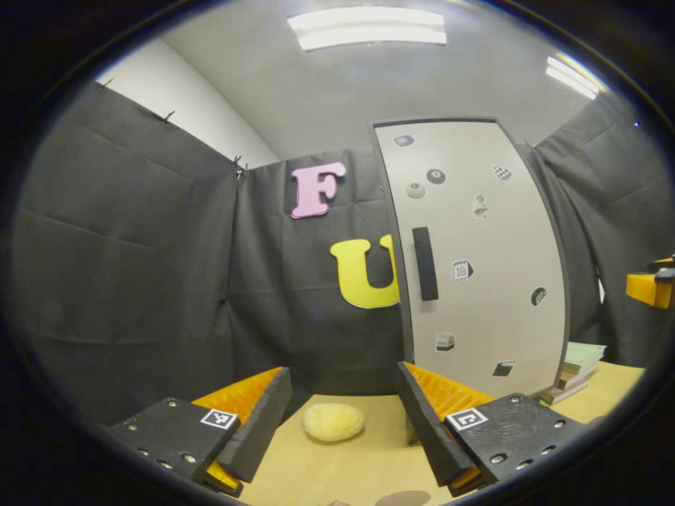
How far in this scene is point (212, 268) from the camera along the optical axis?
0.81 meters

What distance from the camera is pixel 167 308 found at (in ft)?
1.88

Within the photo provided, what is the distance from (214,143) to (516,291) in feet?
6.06

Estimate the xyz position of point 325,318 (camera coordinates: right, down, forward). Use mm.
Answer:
(-43, 268, 783)

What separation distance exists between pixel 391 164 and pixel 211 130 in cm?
156.5

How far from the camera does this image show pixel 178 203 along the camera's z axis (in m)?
0.70

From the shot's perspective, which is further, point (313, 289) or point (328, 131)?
point (328, 131)

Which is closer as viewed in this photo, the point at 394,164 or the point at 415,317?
the point at 415,317

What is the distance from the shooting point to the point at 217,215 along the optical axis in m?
0.90

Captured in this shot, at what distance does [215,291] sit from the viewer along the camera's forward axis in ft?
2.58

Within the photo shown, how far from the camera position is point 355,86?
1.43 meters

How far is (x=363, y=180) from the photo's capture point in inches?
37.67

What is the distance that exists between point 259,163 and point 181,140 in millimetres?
1280

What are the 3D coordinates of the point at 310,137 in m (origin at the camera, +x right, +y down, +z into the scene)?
(-0.305, -1.426, 2.135)

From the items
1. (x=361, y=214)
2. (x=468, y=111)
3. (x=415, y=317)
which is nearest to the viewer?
(x=415, y=317)

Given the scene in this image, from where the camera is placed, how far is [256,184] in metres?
1.04

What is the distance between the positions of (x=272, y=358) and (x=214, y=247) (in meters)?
0.57

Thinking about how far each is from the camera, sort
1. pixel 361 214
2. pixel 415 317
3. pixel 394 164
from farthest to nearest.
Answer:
pixel 361 214, pixel 394 164, pixel 415 317

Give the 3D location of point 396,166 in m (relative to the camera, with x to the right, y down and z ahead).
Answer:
(0.128, -0.215, 0.443)

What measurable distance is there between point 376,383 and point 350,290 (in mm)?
426

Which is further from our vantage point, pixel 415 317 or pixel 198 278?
pixel 198 278

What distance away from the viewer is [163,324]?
53.8 cm

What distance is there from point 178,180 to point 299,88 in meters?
1.51
